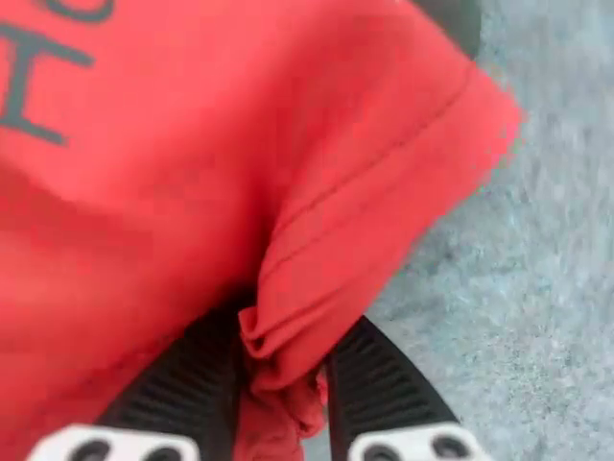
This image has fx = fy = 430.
[INFO] larger camera distance the spot at pixel 576,242 or the spot at pixel 427,399: spot at pixel 576,242
[INFO] the spot at pixel 478,250 depth estimate (centimetres): 15.8
[INFO] the spot at pixel 539,394 z-depth (centimetres): 16.8
[INFO] depth reading for the spot at pixel 556,253 (centimetres): 16.2
